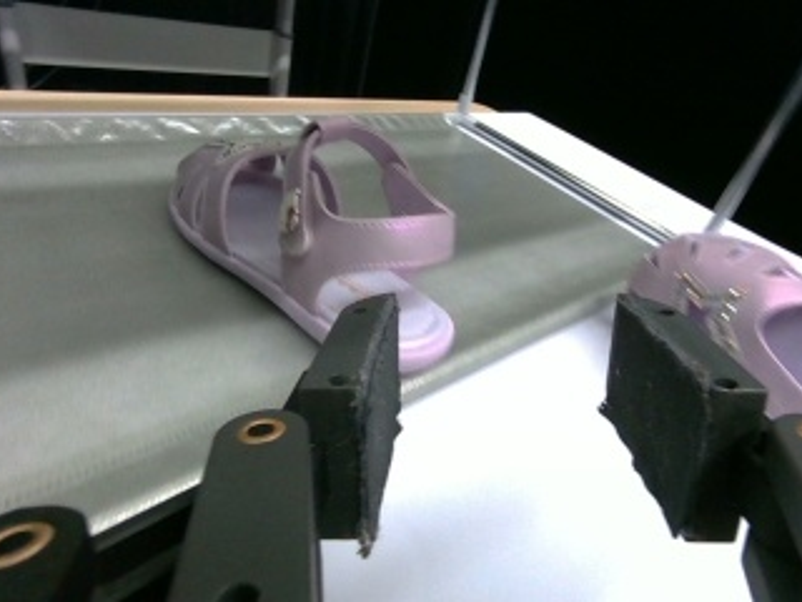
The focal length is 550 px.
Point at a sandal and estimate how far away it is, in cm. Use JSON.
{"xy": [319, 257], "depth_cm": 19.4}
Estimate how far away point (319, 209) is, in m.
0.191
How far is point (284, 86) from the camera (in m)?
1.774
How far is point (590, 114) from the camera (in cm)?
131.7
